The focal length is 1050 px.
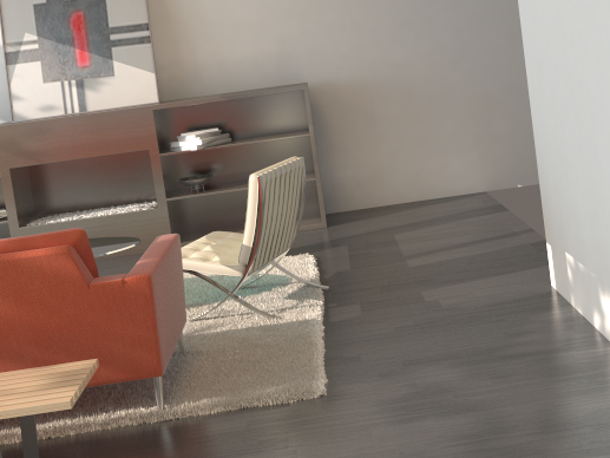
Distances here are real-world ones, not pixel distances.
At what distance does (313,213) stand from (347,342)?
12.7 ft

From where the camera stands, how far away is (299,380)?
4653 millimetres

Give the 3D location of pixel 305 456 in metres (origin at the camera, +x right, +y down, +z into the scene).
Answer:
(0.00, 0.82, 3.88)

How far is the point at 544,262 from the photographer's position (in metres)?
6.23

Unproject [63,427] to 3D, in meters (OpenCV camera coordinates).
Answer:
(-1.01, 0.82, 4.54)

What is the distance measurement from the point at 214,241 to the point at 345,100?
309 cm

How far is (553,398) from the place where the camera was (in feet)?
13.3

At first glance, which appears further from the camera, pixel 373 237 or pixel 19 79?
pixel 19 79

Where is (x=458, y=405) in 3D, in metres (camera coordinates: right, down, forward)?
(0.60, 0.69, 4.14)

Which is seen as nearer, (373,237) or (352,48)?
(373,237)

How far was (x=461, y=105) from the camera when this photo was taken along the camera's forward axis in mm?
8990

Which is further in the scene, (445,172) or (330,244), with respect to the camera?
(445,172)

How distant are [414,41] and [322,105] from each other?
0.97m

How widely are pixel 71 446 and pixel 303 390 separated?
3.16ft

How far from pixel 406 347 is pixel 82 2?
4.96 meters

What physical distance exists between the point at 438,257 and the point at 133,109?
2.92m

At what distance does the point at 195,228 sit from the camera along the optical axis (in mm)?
9014

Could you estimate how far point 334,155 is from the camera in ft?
29.7

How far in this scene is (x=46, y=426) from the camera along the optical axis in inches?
179

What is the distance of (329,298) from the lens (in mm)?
6157

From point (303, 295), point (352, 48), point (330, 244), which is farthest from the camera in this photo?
point (352, 48)

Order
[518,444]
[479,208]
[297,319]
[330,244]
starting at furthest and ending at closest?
[479,208] → [330,244] → [297,319] → [518,444]

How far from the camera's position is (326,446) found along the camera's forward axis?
3939mm
